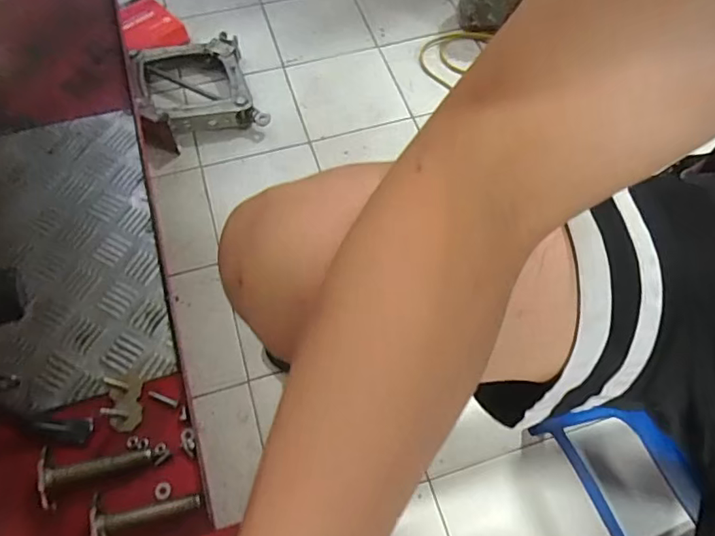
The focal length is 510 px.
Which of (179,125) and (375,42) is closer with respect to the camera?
(179,125)

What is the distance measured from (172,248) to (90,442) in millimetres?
361

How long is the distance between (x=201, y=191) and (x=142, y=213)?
0.243m

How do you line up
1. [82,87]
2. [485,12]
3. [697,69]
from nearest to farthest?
[697,69] → [82,87] → [485,12]

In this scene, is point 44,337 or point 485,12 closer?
point 44,337

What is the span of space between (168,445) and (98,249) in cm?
25.1

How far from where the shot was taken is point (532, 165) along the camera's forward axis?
174mm

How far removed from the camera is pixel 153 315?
58.0 centimetres

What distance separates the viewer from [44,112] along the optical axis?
74.7cm

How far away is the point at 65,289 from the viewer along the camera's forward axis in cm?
58.0

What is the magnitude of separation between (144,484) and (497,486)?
431 mm

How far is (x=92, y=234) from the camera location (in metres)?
0.617

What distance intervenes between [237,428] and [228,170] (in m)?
0.433

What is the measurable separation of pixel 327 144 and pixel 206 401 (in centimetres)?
48.6

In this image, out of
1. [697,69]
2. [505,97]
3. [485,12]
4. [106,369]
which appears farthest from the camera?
[485,12]

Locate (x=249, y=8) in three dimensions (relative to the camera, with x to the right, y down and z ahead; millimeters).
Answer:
(-225, -543, 1069)

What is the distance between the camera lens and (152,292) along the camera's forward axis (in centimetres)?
59.1

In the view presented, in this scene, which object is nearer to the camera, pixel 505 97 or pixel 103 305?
pixel 505 97

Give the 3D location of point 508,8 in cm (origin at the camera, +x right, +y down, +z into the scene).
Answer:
(29.9, -51.3, 101.1)

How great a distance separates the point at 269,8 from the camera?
1067mm

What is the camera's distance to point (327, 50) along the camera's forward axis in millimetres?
1018

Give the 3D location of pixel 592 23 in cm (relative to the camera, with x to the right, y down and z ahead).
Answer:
(7.0, -7.3, 15.3)

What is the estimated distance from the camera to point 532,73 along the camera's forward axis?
165 mm
